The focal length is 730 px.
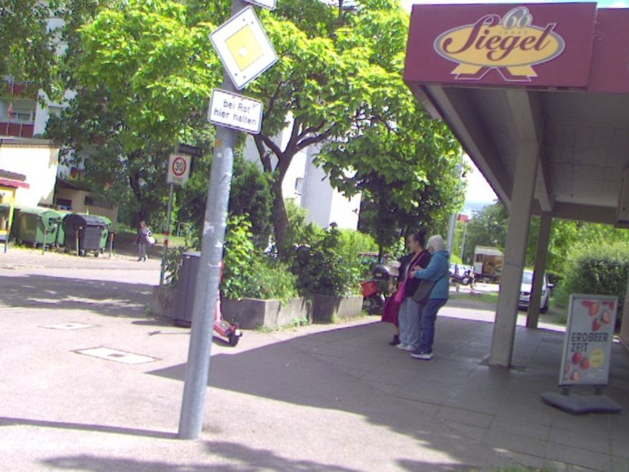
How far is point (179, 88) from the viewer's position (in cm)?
1196

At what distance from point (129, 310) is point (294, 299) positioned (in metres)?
3.01

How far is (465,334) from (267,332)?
15.8 ft

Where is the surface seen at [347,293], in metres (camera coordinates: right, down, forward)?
(0.62, 1.11, 14.69)

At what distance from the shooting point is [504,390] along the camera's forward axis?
8.40m

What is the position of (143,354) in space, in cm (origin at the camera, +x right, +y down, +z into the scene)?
(-199, 133, 834)

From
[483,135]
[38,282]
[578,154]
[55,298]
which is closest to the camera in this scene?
[483,135]

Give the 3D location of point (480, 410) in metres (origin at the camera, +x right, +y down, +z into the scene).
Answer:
(1.62, 1.65, 7.31)

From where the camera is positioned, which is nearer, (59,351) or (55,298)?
(59,351)

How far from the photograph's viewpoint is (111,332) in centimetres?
959

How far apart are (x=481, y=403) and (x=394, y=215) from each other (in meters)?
10.0

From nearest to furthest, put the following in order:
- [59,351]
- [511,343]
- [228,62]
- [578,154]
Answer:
[228,62]
[59,351]
[511,343]
[578,154]

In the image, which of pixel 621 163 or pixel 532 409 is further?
pixel 621 163

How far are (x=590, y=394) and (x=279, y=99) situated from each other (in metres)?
8.82

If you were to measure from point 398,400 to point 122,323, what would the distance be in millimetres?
4869

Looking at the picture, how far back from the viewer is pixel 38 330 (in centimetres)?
934

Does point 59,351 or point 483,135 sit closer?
point 59,351

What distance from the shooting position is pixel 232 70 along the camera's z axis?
505 cm

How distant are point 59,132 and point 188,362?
26400 mm

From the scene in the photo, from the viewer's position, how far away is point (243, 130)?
5089mm

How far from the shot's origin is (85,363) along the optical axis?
7405mm

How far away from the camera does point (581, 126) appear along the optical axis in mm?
10152

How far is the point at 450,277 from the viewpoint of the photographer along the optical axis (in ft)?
32.6
